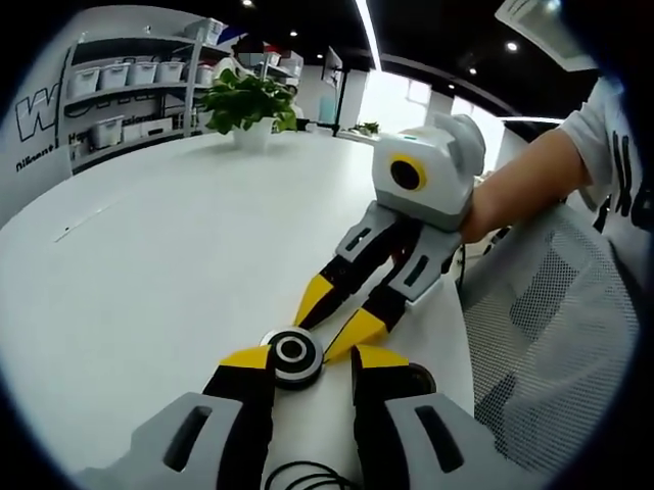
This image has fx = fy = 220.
I'd like the distance from the camera to the surface at (437, 103). No need to be exact. Spell it out. Answer: Three hundred sixty-five centimetres
Which sits closer to the camera, the surface at (456, 100) or the surface at (409, 199), in this frame? Answer: The surface at (409, 199)
At what distance from the camera does the surface at (354, 319) appear? No need to be exact. Spell it out. Answer: Fourteen centimetres
